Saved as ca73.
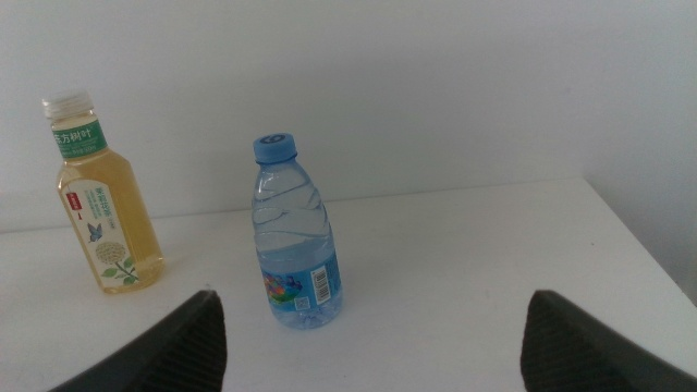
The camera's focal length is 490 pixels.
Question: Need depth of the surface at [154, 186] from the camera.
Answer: From the look of it, the surface at [154, 186] is 0.687 metres from the camera.

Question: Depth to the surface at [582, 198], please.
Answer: The surface at [582, 198] lies at roughly 0.573 metres from the camera.

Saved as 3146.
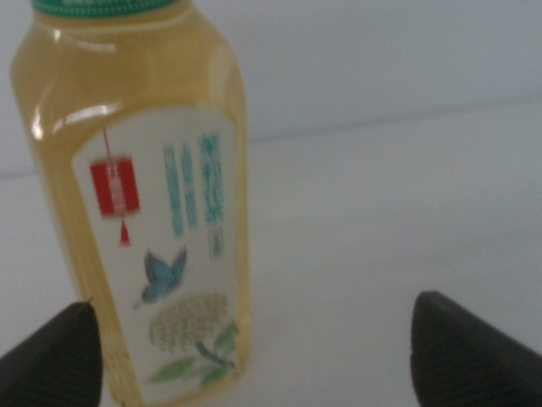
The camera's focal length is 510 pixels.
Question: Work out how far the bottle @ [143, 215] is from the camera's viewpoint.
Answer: The z-distance from the camera to the bottle @ [143, 215] is 0.154 metres.

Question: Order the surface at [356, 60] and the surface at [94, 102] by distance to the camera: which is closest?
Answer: Between the surface at [94, 102] and the surface at [356, 60], the nearer to the camera turns out to be the surface at [94, 102].

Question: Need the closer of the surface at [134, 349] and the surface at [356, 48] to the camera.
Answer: Depth-wise, of the surface at [134, 349] and the surface at [356, 48], the nearer is the surface at [134, 349].

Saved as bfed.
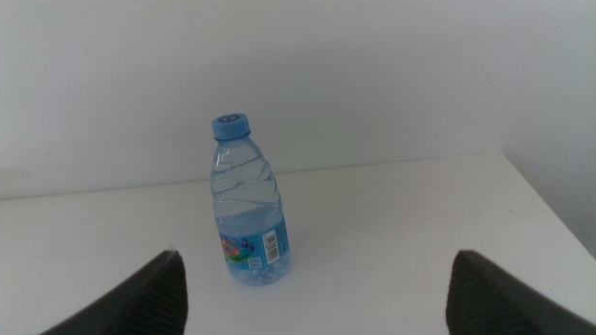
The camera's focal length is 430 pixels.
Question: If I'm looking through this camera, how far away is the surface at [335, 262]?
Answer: The camera is separated from the surface at [335, 262] by 0.439 metres.

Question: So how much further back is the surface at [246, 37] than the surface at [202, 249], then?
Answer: Measured from the camera, the surface at [246, 37] sits behind the surface at [202, 249] by 0.095 metres.

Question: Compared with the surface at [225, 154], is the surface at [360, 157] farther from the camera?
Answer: Yes

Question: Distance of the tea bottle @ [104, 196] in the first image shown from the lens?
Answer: The tea bottle @ [104, 196] in the first image shown sits 0.470 metres from the camera.

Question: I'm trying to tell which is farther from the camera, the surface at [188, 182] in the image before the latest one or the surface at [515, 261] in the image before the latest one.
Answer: Between the surface at [515, 261] in the image before the latest one and the surface at [188, 182] in the image before the latest one, the one that lies farther from the camera is the surface at [515, 261] in the image before the latest one.

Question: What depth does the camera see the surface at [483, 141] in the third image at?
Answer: The camera's distance to the surface at [483, 141] in the third image comes out to 0.618 metres.

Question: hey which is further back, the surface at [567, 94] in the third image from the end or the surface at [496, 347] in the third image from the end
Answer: Depth comparison of the surface at [567, 94] in the third image from the end and the surface at [496, 347] in the third image from the end: the farther is the surface at [567, 94] in the third image from the end.

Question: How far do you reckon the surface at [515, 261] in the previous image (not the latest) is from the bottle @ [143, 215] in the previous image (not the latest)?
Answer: The 3D distance between the surface at [515, 261] in the previous image (not the latest) and the bottle @ [143, 215] in the previous image (not the latest) comes to 0.197 metres.

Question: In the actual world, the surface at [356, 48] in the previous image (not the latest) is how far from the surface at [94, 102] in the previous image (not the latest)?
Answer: Straight-line distance, the surface at [356, 48] in the previous image (not the latest) to the surface at [94, 102] in the previous image (not the latest): 0.214 metres.

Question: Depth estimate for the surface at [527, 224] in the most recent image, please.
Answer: The camera sees the surface at [527, 224] in the most recent image at a depth of 0.461 metres.

